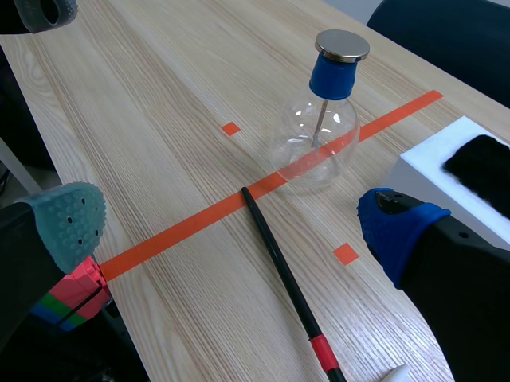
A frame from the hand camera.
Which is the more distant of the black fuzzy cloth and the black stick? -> The black fuzzy cloth is more distant.
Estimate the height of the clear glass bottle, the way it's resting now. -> Its top is 15.5cm up.
